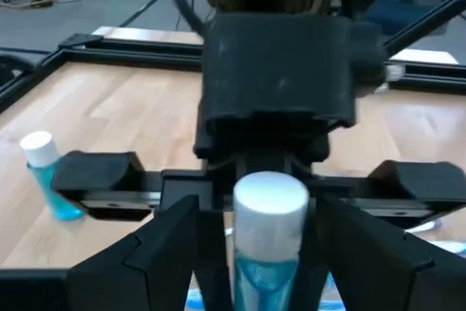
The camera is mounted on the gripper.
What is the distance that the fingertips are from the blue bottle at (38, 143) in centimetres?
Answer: 20.3 cm.
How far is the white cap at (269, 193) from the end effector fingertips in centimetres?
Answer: 1.8 cm.
